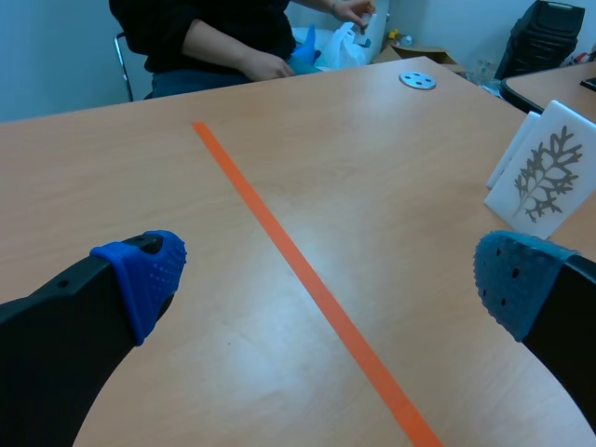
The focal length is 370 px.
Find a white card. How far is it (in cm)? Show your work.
Location: (533, 116)
Edges: (489, 187), (535, 113)
Span in pixels = sqrt((535 - 489)**2 + (187 - 113)**2) = 87 px
True span ~ 11.4 cm
Depth = focal length * true span / span in pixels = 370 * 11.4 / 87 = 48.5 cm
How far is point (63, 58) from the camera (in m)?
0.89
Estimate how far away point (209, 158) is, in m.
0.50
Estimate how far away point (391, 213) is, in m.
0.47
